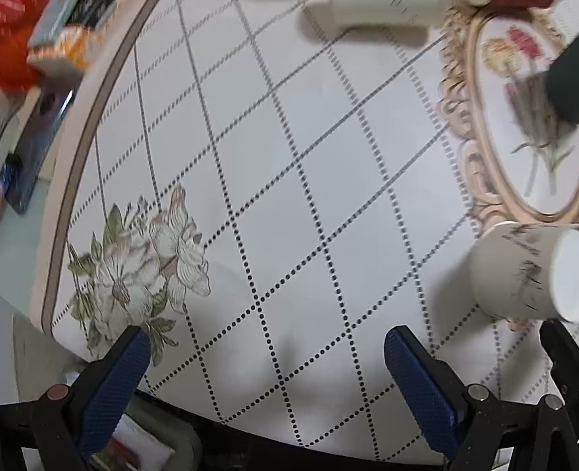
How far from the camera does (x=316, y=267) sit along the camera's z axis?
0.690 feet

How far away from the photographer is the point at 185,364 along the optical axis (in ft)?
0.71

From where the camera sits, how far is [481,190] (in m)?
0.20

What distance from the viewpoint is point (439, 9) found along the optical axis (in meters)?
0.17

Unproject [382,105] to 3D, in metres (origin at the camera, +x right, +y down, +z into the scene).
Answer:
(0.072, -0.098, 0.211)

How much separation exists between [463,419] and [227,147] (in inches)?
8.69

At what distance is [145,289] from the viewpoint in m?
0.23

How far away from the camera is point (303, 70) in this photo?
0.723ft

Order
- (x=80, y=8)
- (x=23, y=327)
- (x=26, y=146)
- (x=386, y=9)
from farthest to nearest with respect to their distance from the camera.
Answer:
(x=23, y=327) > (x=26, y=146) > (x=80, y=8) > (x=386, y=9)

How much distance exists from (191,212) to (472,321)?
230mm

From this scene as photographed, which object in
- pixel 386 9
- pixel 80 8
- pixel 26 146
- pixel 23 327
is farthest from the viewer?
pixel 23 327

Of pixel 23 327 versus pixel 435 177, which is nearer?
pixel 435 177

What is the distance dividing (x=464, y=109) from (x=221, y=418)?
31.6 cm

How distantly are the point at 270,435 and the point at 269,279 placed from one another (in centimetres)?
12.7

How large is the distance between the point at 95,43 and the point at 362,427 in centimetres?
44.0

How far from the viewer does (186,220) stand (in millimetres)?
224

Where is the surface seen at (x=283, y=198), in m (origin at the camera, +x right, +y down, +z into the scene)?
(-0.004, -0.026, 0.216)

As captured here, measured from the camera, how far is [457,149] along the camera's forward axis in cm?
20.3

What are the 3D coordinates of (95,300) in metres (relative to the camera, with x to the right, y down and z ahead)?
(-0.173, 0.059, 0.230)

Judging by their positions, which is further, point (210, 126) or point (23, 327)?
point (23, 327)

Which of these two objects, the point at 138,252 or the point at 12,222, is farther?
the point at 12,222

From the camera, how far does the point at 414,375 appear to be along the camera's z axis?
87 mm

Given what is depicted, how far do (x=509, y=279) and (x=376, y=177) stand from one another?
11.5cm
